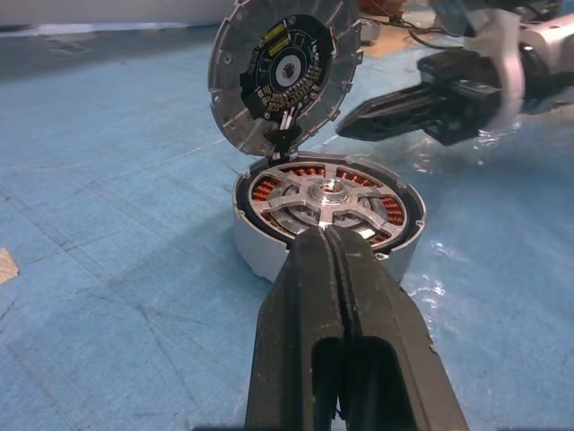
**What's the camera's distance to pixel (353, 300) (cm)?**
~6.7 centimeters

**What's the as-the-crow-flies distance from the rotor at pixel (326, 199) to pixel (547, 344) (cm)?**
~11.5 centimeters

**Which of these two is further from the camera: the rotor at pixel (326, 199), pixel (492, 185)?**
pixel (492, 185)

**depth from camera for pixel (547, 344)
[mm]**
~152 millimeters

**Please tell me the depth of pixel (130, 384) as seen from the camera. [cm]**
~12.3 centimeters

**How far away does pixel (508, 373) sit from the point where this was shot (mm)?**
~139 millimeters

